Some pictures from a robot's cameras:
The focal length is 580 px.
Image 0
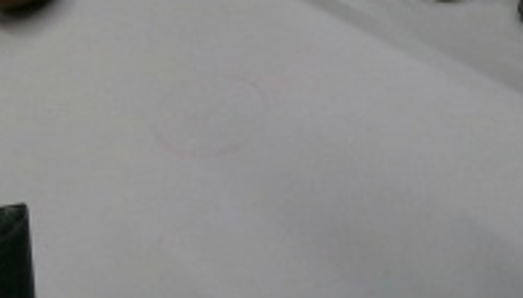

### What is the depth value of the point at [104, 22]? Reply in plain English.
Somewhere near 241 millimeters.

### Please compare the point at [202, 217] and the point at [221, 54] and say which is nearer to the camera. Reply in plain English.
That's the point at [202, 217].

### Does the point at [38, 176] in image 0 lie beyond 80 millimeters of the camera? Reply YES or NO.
YES.

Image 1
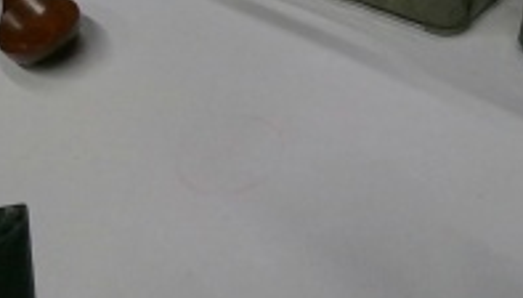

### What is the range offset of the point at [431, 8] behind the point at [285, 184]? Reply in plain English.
It's 41 millimeters deeper.

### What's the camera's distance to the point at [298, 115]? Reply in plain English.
Roughly 215 millimeters from the viewpoint.

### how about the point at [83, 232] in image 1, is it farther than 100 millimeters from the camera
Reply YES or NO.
YES.

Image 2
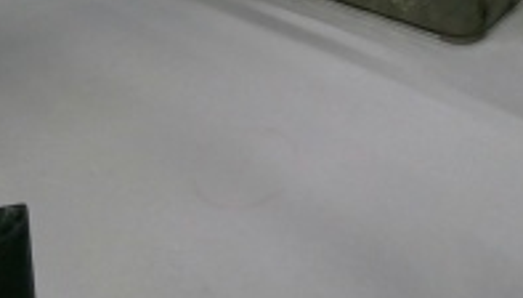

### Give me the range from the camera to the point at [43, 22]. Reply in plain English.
Roughly 317 millimeters from the viewpoint.

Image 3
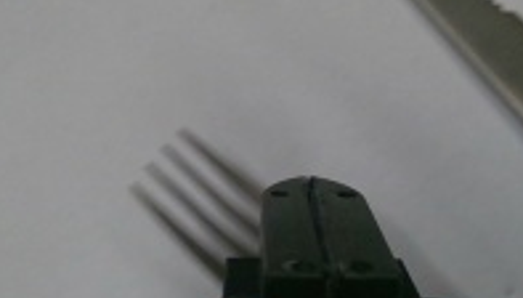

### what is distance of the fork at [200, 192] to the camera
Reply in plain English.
It's roughly 142 millimeters from the lens.

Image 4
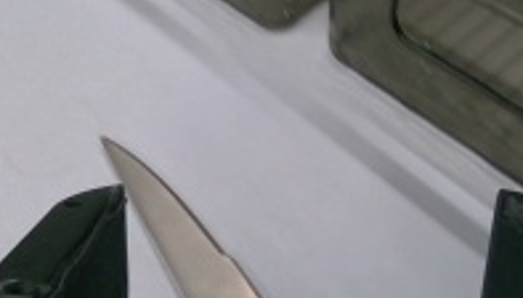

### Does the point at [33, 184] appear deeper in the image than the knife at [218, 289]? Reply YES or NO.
YES.

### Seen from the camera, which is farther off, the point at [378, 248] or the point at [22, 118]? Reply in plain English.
The point at [22, 118].

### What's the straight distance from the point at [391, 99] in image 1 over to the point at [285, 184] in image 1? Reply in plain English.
Around 54 millimeters.

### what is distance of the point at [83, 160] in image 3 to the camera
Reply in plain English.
151 millimeters or so.

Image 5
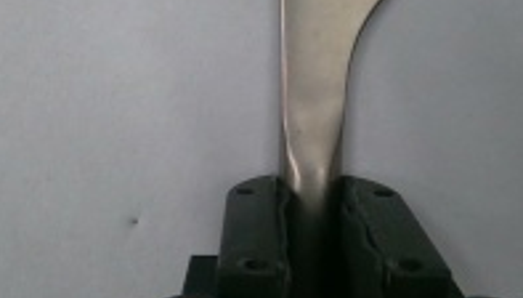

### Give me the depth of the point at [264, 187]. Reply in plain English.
Estimated at 88 millimeters.

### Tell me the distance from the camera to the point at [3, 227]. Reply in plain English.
Maybe 106 millimeters.

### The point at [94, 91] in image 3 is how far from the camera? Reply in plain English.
Roughly 162 millimeters from the viewpoint.

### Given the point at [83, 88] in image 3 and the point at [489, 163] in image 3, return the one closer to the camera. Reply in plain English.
That would be the point at [489, 163] in image 3.

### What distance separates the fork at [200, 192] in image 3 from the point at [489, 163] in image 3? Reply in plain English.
The distance is about 70 millimeters.

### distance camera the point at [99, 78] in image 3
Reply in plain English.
I'd estimate 164 millimeters.

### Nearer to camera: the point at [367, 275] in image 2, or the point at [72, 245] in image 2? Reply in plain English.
I'd say the point at [367, 275] in image 2.

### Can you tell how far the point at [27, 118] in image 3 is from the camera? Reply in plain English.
Somewhere near 160 millimeters.

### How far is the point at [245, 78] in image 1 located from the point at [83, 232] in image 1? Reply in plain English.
The distance is about 89 millimeters.

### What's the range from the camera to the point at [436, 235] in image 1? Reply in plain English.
The camera is 169 millimeters from the point at [436, 235] in image 1.

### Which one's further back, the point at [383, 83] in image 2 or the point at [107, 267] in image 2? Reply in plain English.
The point at [383, 83] in image 2 lies farther out.

